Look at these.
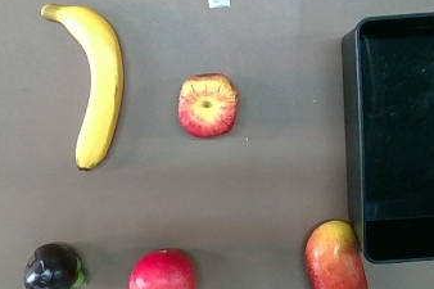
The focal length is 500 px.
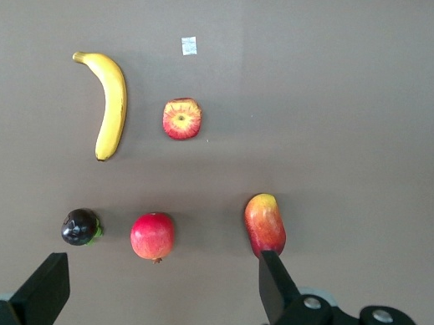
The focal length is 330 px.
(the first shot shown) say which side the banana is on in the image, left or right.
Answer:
left
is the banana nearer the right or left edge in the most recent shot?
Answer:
left
